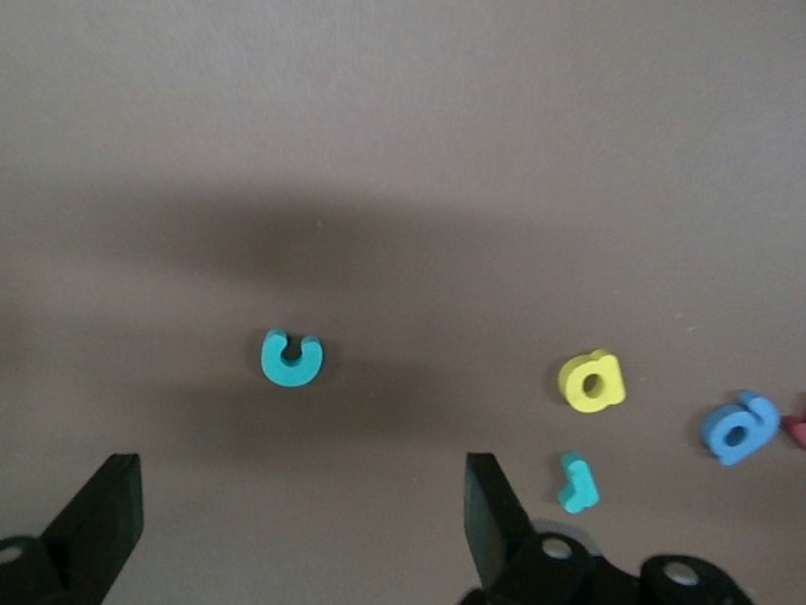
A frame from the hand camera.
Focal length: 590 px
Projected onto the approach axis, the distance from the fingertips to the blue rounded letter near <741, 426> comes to 101 mm.
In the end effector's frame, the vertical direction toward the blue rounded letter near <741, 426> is down.
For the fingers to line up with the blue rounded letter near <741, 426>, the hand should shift 193 mm to the right.
